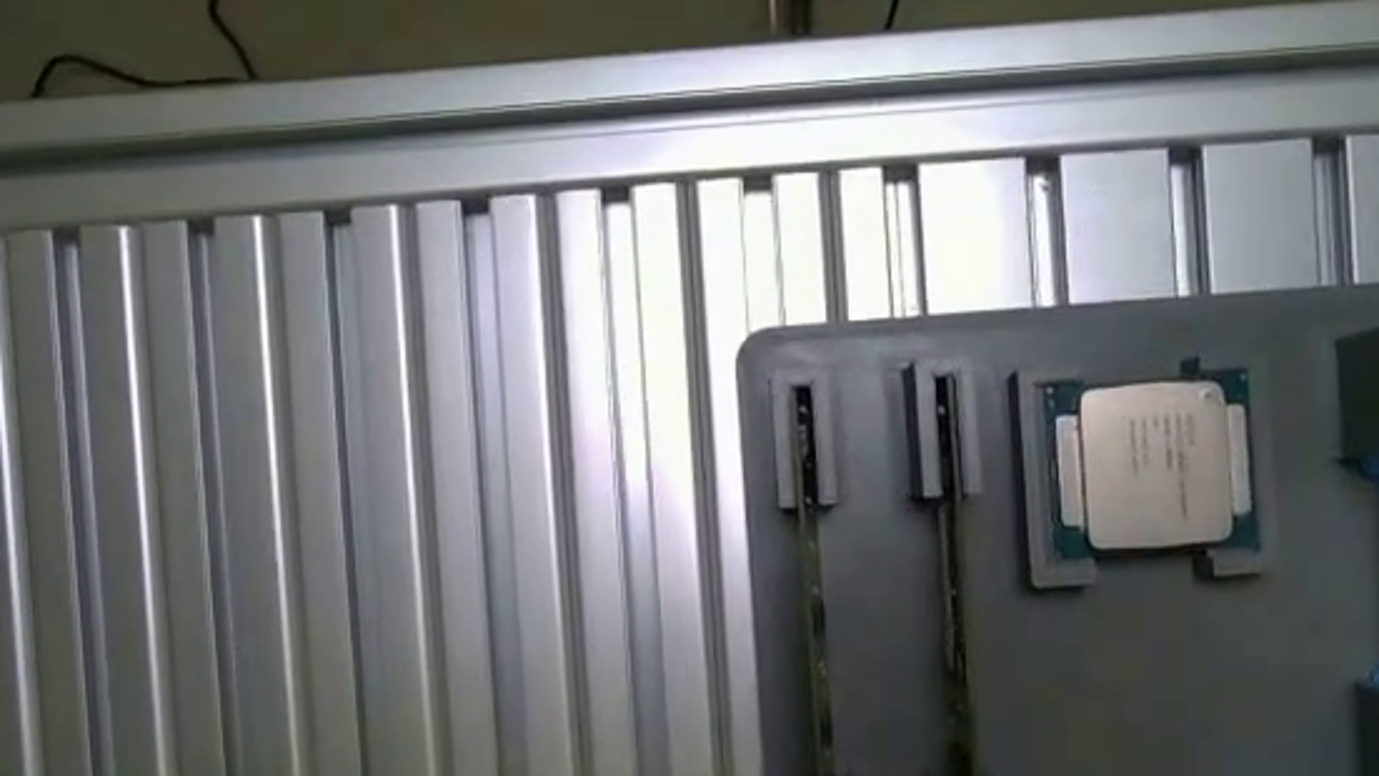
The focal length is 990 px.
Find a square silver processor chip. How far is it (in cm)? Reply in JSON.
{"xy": [1160, 476], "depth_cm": 25.2}
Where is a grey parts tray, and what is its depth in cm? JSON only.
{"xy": [1165, 697], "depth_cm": 26.5}
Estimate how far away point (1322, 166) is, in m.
0.272
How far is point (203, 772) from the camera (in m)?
0.282
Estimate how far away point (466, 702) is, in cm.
27.8
